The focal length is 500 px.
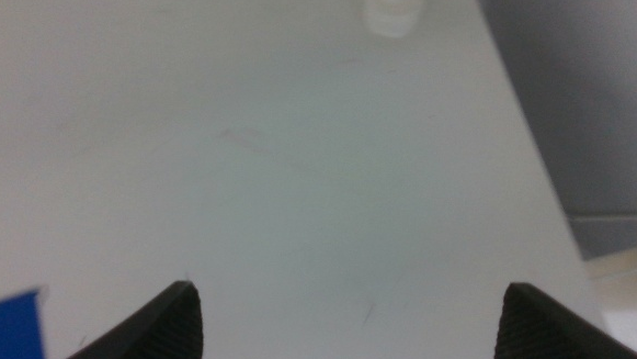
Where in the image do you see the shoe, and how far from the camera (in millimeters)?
(394, 10), 426 millimeters

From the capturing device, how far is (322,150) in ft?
1.335

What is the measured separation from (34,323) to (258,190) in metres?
0.196

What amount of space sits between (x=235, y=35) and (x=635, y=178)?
1.421 ft

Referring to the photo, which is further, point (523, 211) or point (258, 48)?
point (258, 48)

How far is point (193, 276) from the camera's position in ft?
1.264

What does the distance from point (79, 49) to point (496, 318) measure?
416mm

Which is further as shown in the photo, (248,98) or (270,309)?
(248,98)

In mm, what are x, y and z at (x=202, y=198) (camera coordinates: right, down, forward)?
(-94, 15, 403)

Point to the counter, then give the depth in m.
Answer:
(302, 152), 0.408 m

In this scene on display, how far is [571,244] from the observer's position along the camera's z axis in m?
0.368

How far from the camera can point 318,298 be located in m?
0.371

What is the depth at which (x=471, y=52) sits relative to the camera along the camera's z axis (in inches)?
16.64

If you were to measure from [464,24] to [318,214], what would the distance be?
0.209 m

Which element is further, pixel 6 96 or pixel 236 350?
pixel 6 96

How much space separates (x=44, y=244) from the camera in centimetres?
39.9

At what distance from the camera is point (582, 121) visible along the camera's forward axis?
58.3 cm

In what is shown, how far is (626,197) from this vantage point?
544 millimetres

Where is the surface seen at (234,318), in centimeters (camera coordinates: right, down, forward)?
(-6.3, 10.4, 37.3)
